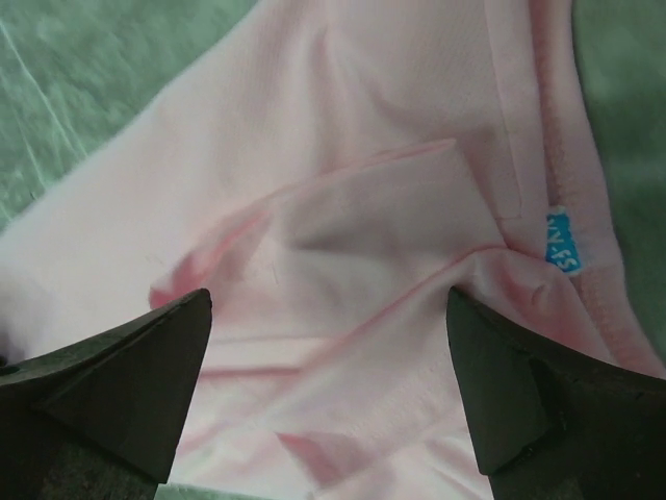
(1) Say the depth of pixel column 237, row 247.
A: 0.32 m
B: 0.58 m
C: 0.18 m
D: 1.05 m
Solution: C
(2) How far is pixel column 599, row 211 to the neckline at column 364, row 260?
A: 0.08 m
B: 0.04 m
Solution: A
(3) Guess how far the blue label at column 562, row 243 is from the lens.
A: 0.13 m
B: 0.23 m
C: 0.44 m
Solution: A
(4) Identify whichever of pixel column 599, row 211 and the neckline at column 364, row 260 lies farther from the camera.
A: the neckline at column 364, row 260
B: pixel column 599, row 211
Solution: A
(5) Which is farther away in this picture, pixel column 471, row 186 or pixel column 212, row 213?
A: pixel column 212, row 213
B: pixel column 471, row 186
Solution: A
